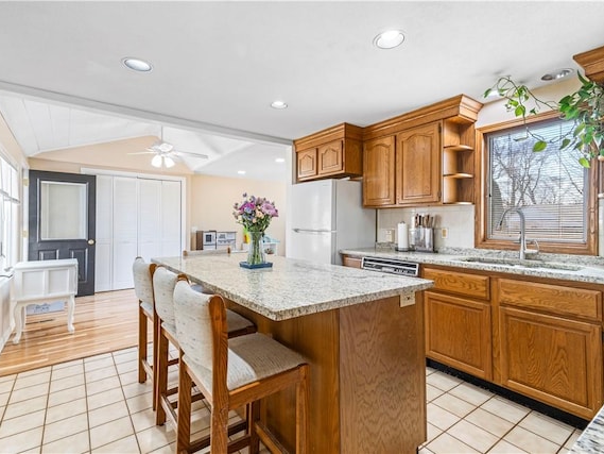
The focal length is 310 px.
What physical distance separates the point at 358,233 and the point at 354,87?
1.64 metres

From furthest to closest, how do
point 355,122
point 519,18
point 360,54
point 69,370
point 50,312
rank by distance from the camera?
point 50,312
point 355,122
point 69,370
point 360,54
point 519,18

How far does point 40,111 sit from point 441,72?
393cm

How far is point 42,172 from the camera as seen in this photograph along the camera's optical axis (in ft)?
15.0

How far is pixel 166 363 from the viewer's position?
188cm

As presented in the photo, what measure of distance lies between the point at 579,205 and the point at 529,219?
0.33 m

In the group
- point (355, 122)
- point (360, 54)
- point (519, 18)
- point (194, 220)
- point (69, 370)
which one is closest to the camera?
point (519, 18)

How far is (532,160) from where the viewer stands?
261cm

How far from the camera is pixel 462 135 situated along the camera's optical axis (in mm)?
2954

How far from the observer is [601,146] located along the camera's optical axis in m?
2.01

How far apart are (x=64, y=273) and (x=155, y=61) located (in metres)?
2.69

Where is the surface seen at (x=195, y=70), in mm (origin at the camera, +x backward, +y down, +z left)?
(-2187, -1103, 751)

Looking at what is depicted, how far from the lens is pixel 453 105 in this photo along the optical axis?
2.68 meters

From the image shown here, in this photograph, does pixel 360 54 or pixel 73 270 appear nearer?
pixel 360 54

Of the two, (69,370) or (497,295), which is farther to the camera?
(69,370)

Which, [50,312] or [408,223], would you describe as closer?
[408,223]

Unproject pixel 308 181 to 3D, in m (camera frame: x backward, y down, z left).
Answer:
(-3.99, -0.59, -0.08)

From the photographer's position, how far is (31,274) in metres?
3.22

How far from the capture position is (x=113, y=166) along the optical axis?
5.40m

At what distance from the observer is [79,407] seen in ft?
6.70

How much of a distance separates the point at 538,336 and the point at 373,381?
131cm

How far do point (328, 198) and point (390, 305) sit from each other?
2058mm

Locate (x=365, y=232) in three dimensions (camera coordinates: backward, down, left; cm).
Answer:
(-366, 6, -75)
